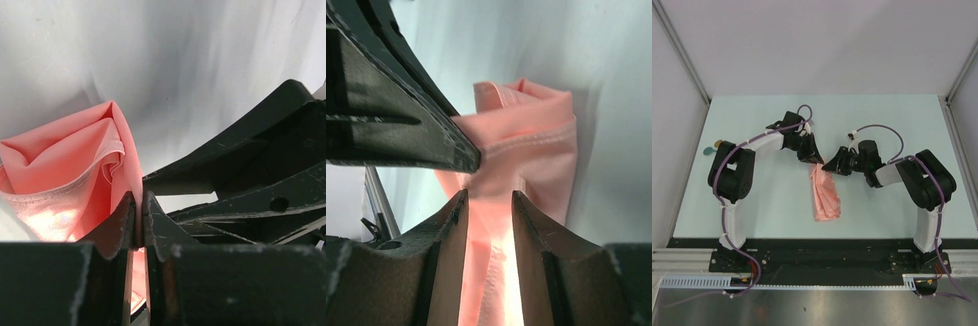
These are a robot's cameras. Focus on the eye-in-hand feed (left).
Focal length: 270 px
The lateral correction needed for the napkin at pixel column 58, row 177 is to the left.
